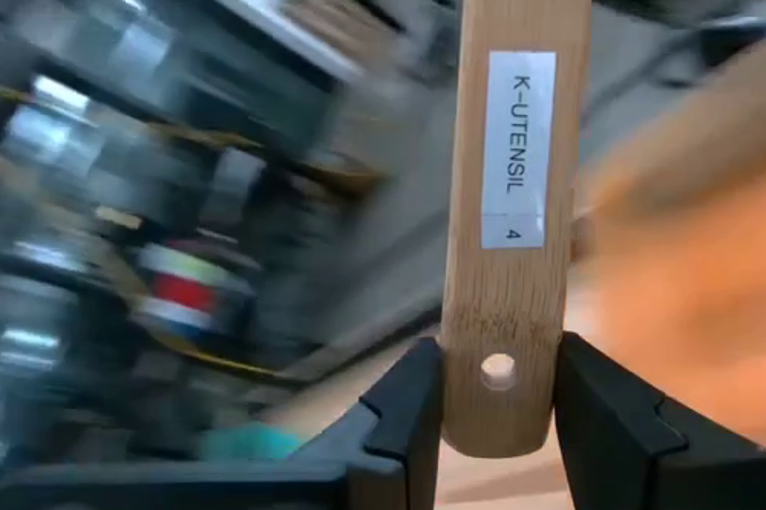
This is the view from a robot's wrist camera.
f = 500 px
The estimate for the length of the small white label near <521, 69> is 0.04 m.
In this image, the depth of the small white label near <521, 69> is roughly 0.09 m.
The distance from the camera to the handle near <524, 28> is 0.09 m.
